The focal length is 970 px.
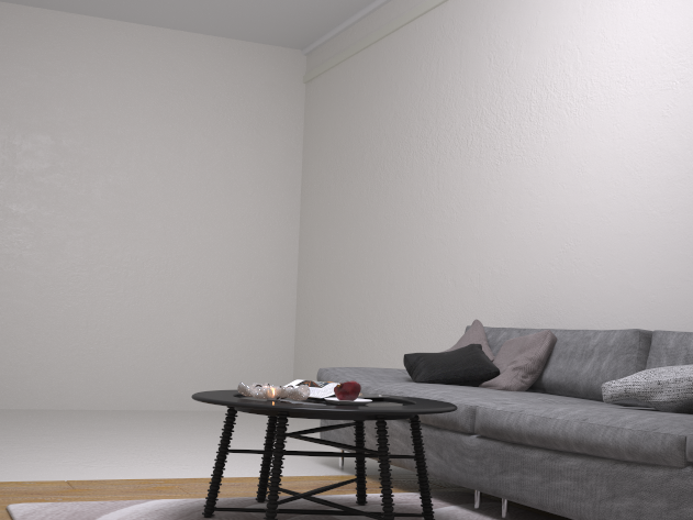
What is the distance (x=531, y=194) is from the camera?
549 cm

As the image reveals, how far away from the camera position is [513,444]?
3511 mm

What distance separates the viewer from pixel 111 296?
7896 millimetres

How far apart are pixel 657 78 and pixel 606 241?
812 mm

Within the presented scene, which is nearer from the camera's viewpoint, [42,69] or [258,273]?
[42,69]

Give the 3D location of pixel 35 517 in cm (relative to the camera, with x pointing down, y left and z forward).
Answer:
(87, 106, 325)

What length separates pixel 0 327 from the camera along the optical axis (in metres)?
7.52

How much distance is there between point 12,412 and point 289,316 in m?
2.49

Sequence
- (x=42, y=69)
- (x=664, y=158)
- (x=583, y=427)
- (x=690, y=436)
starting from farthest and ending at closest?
1. (x=42, y=69)
2. (x=664, y=158)
3. (x=583, y=427)
4. (x=690, y=436)

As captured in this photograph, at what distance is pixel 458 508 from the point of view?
3.83 m

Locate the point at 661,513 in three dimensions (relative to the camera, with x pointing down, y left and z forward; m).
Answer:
(0.73, -0.90, 2.82)

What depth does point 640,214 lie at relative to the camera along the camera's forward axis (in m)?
4.68

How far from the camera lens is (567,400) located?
163 inches

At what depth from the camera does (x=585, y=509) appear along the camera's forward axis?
311cm

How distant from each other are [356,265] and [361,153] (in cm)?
87

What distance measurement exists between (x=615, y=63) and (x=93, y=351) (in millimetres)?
4772

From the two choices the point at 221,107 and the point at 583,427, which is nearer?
the point at 583,427

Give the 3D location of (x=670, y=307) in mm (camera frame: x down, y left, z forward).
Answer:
(214, -1460, 4453)

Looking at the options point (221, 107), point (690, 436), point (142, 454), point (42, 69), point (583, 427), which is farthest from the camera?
point (221, 107)

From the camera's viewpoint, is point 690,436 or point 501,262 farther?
point 501,262

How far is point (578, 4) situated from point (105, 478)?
3.40 meters

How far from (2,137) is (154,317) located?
6.15 ft

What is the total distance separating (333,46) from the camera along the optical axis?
26.9ft
